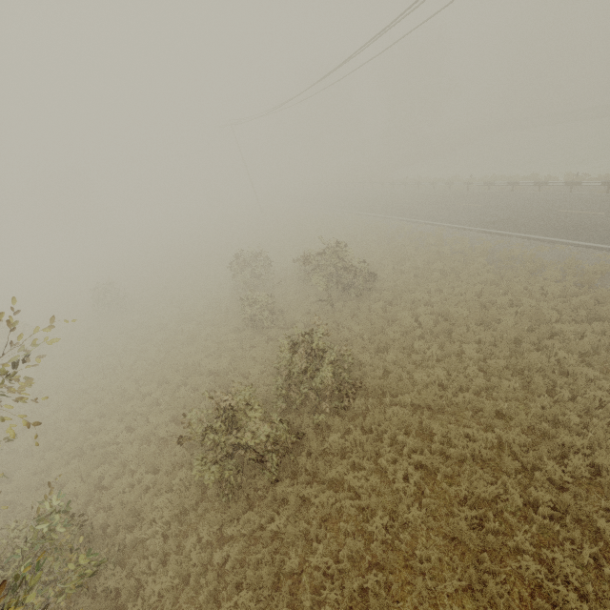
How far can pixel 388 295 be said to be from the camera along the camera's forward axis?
1561 centimetres

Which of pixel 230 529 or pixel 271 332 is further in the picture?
pixel 271 332

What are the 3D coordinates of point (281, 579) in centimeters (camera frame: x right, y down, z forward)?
(-51, 598, 665)

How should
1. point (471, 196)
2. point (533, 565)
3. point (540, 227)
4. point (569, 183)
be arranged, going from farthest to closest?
point (471, 196) → point (569, 183) → point (540, 227) → point (533, 565)

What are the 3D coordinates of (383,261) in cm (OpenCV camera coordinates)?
(510, -281, 1977)

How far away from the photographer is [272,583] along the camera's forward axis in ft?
23.1

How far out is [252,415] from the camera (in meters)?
8.55

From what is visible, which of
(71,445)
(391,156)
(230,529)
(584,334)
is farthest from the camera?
(391,156)

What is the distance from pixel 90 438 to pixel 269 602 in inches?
406

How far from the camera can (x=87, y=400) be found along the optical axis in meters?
15.1

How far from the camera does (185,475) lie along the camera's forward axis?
965 centimetres

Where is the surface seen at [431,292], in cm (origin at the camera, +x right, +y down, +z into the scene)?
(628, -64, 1516)

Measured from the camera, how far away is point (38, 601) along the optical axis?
5020mm

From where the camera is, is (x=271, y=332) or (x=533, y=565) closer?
(x=533, y=565)

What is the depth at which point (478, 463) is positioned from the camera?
26.6 ft

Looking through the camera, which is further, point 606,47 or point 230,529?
point 606,47

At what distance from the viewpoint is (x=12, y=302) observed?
3.84 metres

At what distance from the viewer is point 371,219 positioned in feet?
93.2

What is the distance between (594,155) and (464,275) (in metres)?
26.3
